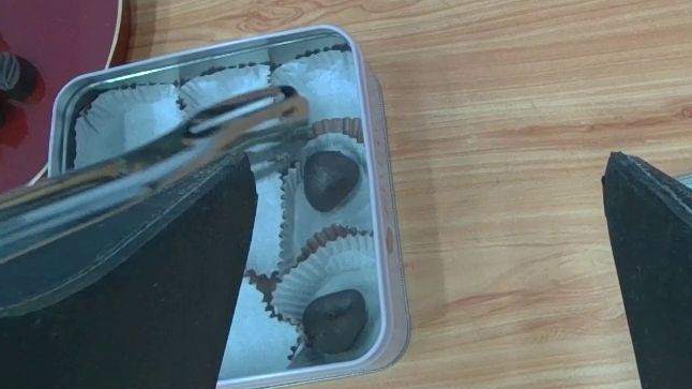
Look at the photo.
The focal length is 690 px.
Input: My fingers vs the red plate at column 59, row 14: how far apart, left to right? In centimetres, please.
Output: 26.5 centimetres left.
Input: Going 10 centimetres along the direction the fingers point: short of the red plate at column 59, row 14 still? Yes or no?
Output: Yes.
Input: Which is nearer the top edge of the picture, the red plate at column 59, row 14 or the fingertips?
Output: The red plate at column 59, row 14.
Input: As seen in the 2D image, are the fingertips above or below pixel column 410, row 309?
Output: Above.
